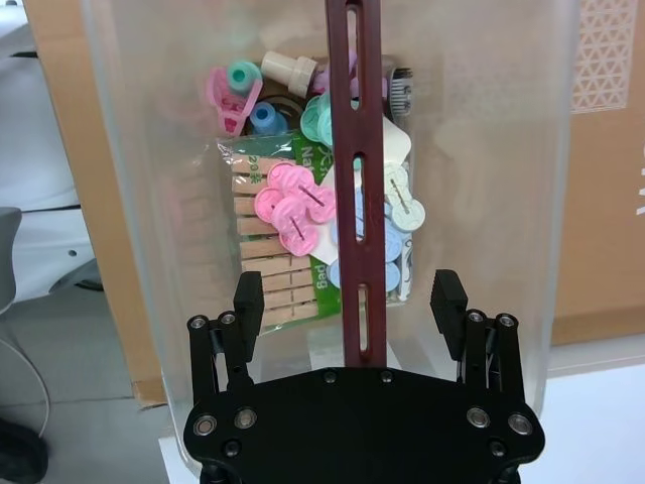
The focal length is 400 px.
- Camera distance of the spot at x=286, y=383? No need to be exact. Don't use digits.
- Twelve centimetres
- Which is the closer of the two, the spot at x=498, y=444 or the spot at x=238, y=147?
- The spot at x=498, y=444
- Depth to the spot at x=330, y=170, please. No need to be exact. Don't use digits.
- Twenty-eight centimetres
